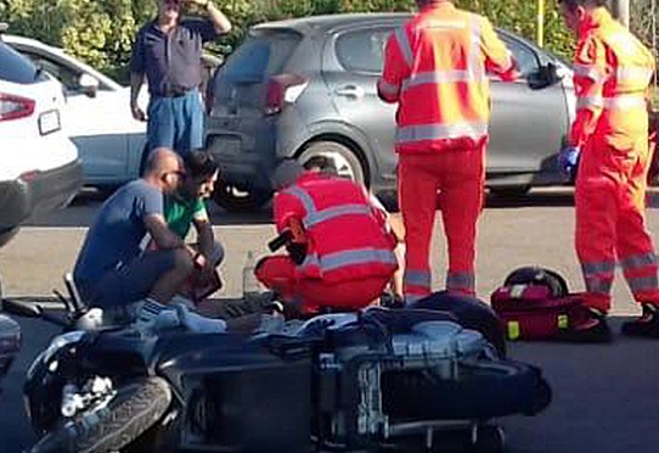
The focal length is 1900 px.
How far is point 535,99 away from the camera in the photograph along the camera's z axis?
1474 centimetres

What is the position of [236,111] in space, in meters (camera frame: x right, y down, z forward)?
(-0.71, -0.87, 14.42)

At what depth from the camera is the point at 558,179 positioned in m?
14.9

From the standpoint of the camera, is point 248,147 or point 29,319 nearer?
point 29,319

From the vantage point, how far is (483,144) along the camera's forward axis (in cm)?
949

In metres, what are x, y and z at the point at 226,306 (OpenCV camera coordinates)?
(-0.55, 0.43, 10.21)

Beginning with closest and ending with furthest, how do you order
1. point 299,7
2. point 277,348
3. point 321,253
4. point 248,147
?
point 277,348 < point 321,253 < point 248,147 < point 299,7

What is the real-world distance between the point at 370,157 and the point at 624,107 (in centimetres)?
500

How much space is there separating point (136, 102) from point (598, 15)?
15.4 ft

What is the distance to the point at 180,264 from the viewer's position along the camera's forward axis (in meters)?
9.12

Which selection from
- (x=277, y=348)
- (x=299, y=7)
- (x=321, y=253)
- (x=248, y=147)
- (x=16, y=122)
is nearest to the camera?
(x=277, y=348)

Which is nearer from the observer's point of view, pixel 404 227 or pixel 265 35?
pixel 404 227

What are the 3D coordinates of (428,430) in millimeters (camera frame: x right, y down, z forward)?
(354, 728, 6830)

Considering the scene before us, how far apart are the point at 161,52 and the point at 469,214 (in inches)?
151

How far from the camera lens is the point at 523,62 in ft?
48.5

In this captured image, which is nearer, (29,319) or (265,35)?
(29,319)

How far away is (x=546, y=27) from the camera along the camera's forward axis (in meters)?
21.6

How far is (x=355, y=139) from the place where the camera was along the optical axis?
1423 centimetres

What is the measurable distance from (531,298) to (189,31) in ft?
13.9

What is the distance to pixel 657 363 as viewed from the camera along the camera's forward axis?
892 centimetres

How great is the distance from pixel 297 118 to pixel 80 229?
1.88 m

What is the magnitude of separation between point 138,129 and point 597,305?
6.92 m

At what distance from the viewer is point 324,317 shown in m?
7.16
